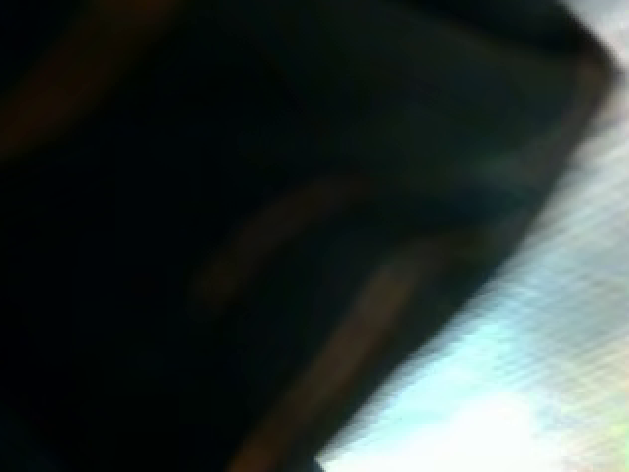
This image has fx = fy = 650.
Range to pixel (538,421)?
0.108 m
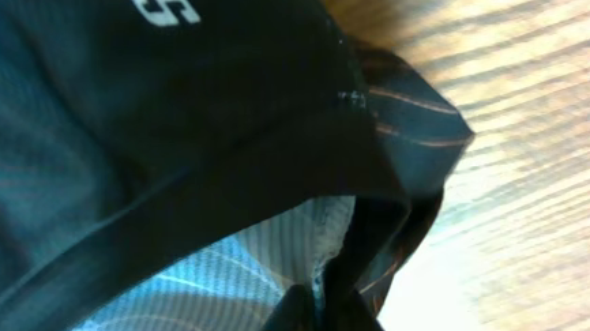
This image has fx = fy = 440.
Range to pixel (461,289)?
0.182 m
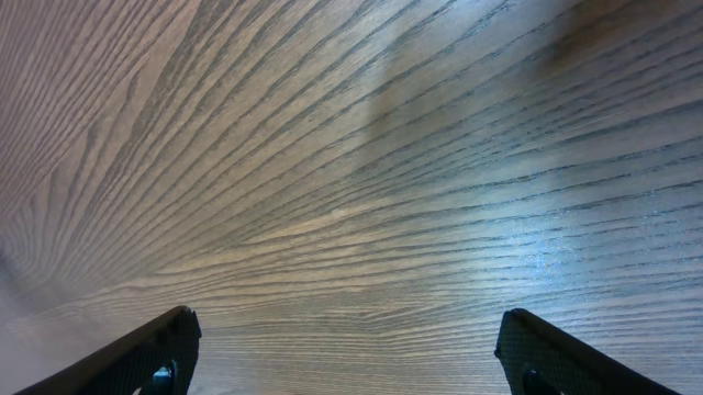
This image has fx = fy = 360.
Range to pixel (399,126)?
0.152 m
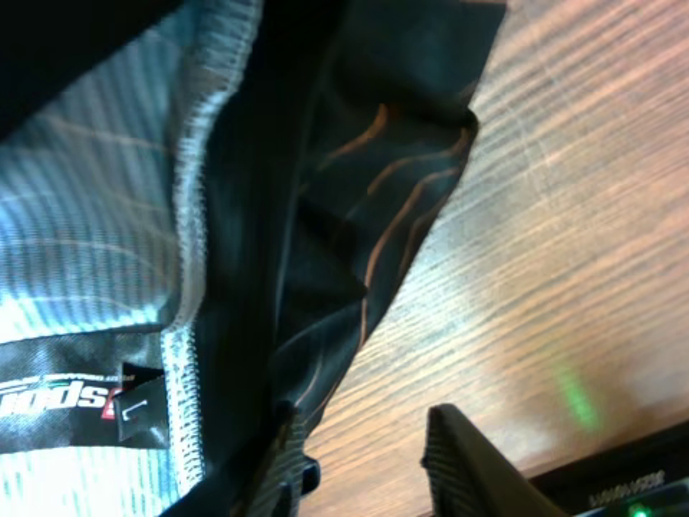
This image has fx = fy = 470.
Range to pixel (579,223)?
0.133 m
